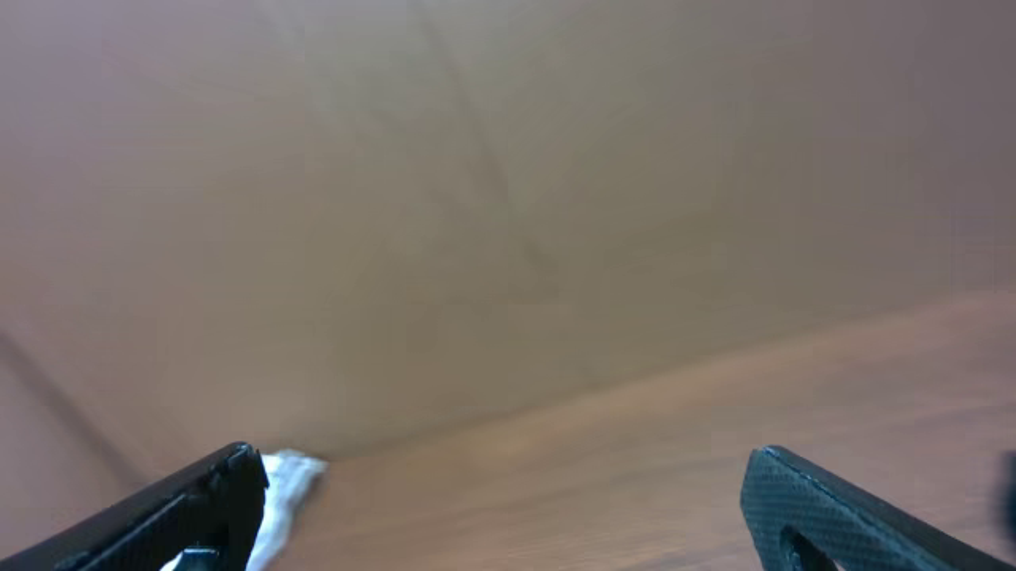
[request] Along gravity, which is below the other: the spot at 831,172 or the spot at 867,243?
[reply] The one that's lower is the spot at 867,243.
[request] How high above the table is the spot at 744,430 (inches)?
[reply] The spot at 744,430 is 0.0 inches above the table.
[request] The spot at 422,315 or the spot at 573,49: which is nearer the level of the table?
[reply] Of the spot at 422,315 and the spot at 573,49, the spot at 422,315 is lower.
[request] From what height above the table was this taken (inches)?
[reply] The camera is 14.6 inches above the table.
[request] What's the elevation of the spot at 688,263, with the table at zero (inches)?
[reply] Relative to the table, the height of the spot at 688,263 is 5.3 inches.
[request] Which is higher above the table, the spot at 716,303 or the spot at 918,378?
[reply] Of the spot at 716,303 and the spot at 918,378, the spot at 716,303 is higher.
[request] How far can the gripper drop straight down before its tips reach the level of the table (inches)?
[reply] The tool tip's height over the table is 12.4 inches.
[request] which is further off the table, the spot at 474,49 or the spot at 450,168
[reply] The one that's higher is the spot at 474,49.
